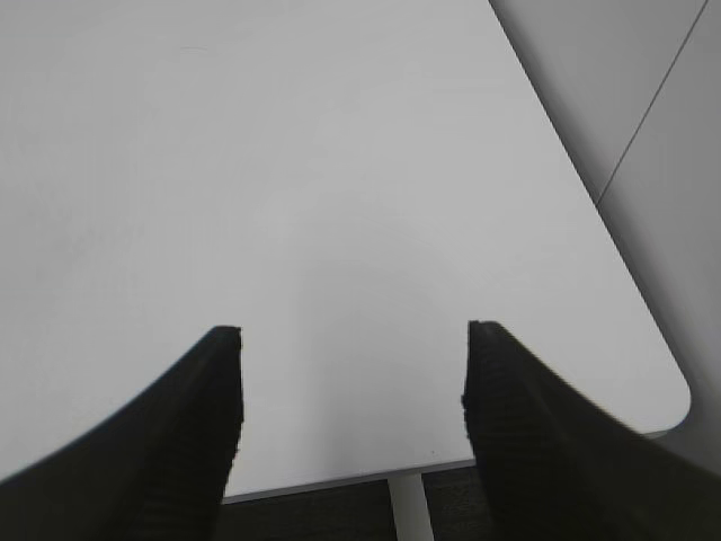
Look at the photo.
Find the real distance, not the image one, between point x=512, y=448 and point x=404, y=313. No need to be exact.
12 in
Depth to the white leg, please. No need to be exact.
46 in
